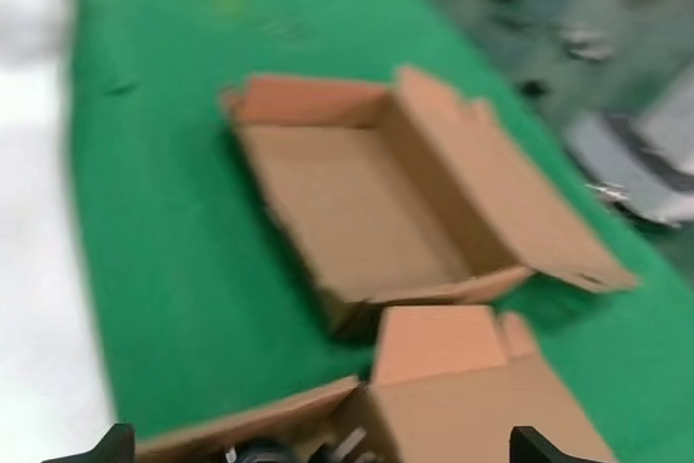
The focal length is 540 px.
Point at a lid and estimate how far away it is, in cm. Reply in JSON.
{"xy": [522, 206], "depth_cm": 57.6}
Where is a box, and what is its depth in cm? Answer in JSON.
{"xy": [405, 198], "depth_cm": 54.8}
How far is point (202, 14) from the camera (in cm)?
64.7
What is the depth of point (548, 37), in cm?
353.8
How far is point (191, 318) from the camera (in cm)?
37.3
